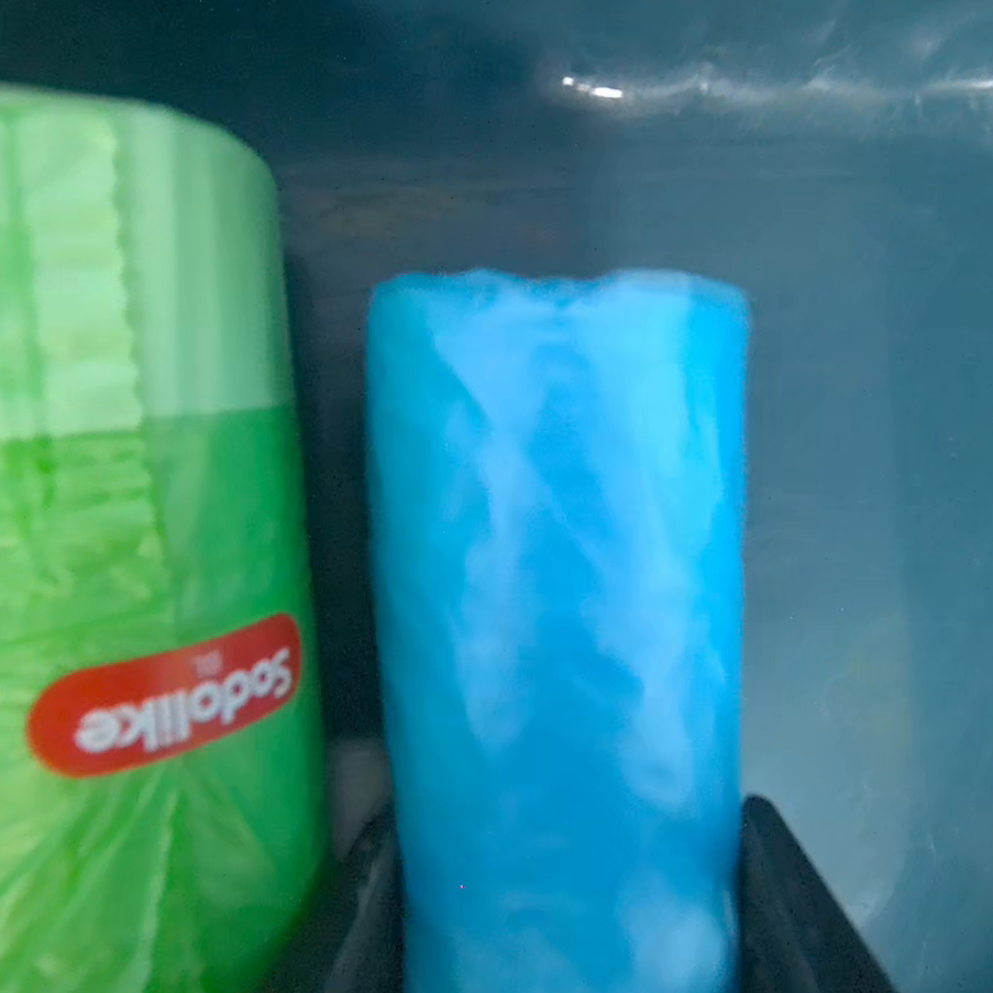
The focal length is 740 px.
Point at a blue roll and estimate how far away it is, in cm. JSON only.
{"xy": [552, 397], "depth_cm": 7.4}
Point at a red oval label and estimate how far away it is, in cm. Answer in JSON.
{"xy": [127, 714], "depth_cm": 6.6}
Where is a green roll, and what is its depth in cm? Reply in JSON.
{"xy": [17, 264], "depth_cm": 6.4}
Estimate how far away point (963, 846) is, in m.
0.140
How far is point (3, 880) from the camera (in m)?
0.062
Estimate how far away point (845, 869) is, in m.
0.135
